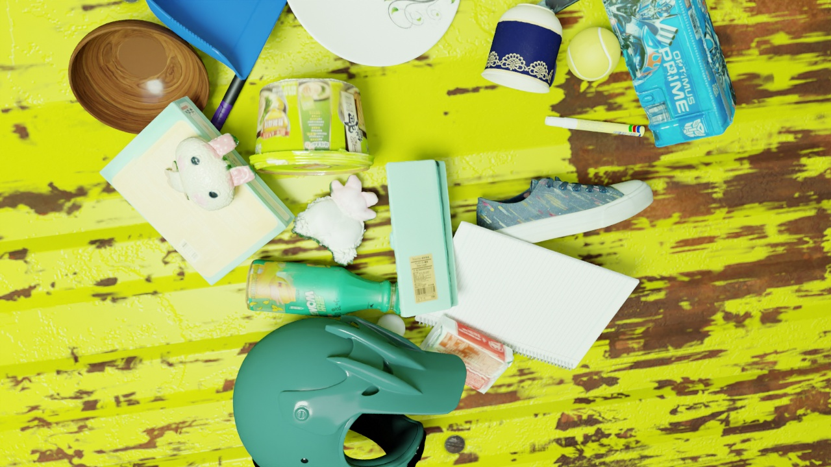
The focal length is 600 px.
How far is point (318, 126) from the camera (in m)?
0.66
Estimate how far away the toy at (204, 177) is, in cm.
67.3
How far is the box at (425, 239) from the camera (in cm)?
73.7
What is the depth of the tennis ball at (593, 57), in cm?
74.7
